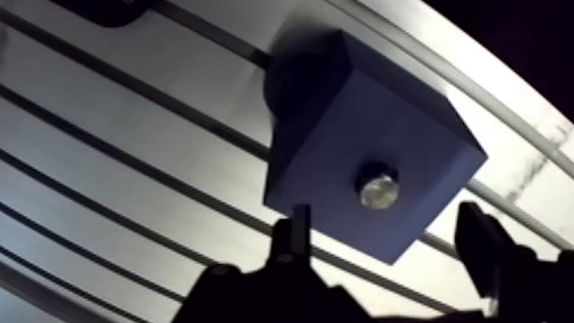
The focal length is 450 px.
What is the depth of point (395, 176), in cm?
19.0
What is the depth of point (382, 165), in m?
0.191
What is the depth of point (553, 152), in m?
0.272
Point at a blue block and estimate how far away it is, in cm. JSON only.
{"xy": [362, 117], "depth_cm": 18.1}
